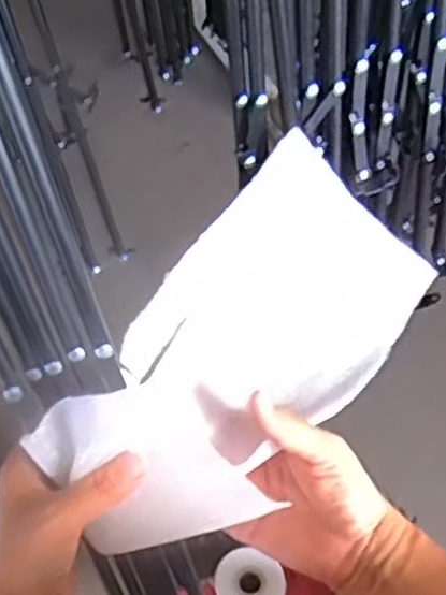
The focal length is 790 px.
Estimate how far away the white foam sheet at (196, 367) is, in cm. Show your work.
Edge pixels: (377, 218), (93, 545)
Physical size ≈ 24.0 cm
Size in pixels = √((377 − 93)² + (545 − 218)²) = 433 px
Depth = focal length × physical size ÷ size in pixels = 790 × 24.0 ÷ 433 = 43.8 cm
